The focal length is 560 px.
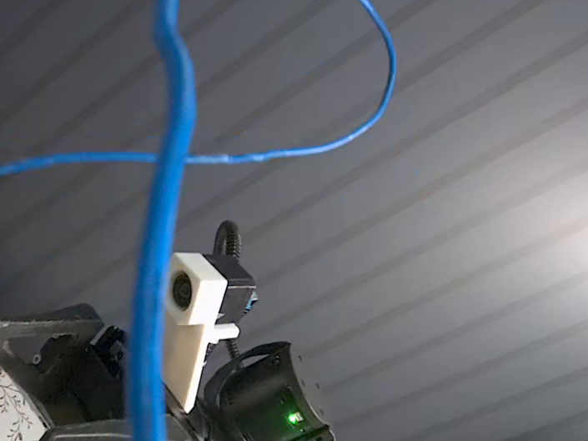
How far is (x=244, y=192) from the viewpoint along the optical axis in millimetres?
709

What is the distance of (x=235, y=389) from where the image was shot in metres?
0.375

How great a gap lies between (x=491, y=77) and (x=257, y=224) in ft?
0.949

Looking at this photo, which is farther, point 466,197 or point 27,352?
point 466,197

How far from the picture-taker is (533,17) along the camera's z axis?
26.11 inches

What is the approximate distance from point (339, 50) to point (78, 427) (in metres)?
0.520

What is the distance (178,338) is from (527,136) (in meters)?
0.506

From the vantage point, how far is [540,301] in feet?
2.389

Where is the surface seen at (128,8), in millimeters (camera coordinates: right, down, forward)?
(-197, -224, 670)

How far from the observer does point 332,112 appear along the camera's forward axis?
0.688m

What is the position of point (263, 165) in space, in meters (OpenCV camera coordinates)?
(-0.042, -0.057, 0.701)

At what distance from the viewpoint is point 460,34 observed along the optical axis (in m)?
0.668

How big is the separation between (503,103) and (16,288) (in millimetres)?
649

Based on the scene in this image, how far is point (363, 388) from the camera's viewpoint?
0.761 m

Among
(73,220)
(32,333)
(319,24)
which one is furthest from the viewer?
(73,220)

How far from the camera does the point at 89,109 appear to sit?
2.279 ft

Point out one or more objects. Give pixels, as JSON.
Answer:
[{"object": "cable", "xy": [171, 165]}]

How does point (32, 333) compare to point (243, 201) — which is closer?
point (32, 333)
